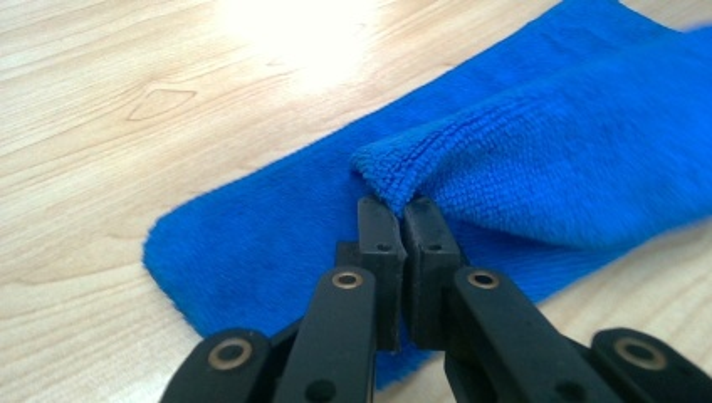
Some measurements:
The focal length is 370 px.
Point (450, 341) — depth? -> 0.074 metres
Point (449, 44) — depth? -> 0.200 metres
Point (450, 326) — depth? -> 0.074 metres
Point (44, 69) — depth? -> 0.170 metres
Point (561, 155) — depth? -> 0.150 metres
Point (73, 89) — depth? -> 0.165 metres
